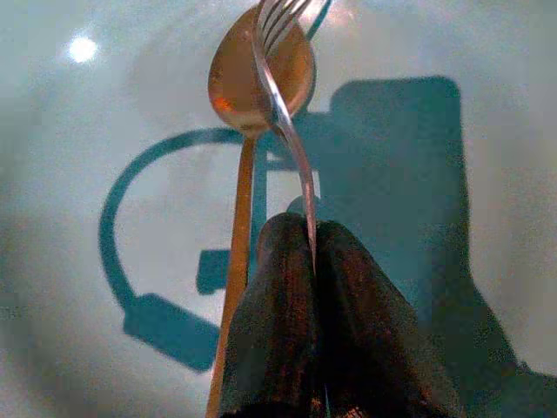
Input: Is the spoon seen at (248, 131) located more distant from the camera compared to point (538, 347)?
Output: yes
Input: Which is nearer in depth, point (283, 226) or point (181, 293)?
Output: point (283, 226)
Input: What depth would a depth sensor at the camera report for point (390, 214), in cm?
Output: 11.6 cm
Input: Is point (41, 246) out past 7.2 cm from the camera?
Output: yes
